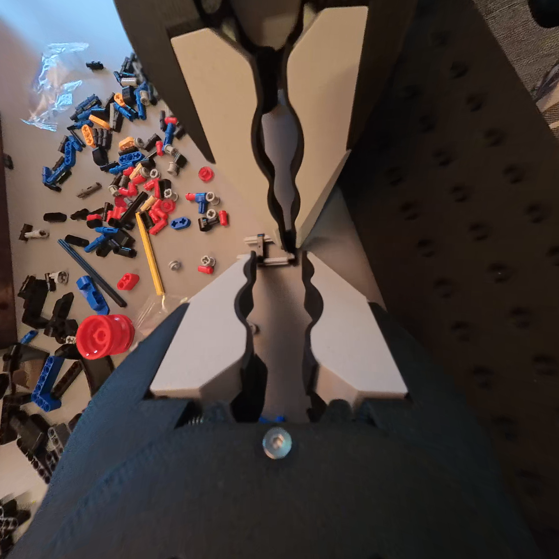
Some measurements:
**Question:** Of the two, the yellow axle seen at (149, 252) and the point at (291, 312), which is closest to the camera? Return JSON.
**Answer:** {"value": "point at (291, 312)"}

**Question:** How far from the camera would you say the point at (136, 155) is? Measure in cm. Return JSON.
**Answer:** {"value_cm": 19.5}

**Question:** Do you think the red wheel hub seen at (104, 336) or the point at (441, 175) is closer to the camera? Return JSON.
**Answer:** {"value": "point at (441, 175)"}

**Question:** Which sits further from the lens, the point at (204, 343) or the long dark axle seen at (90, 272)? Return JSON.
**Answer:** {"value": "long dark axle seen at (90, 272)"}

**Question:** is the point at (52, 372) closer than 10 centimetres to the camera
Return JSON.
**Answer:** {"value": false}

**Question:** distance camera the point at (75, 419)
Measure in cm. Return JSON.
**Answer:** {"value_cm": 17.7}

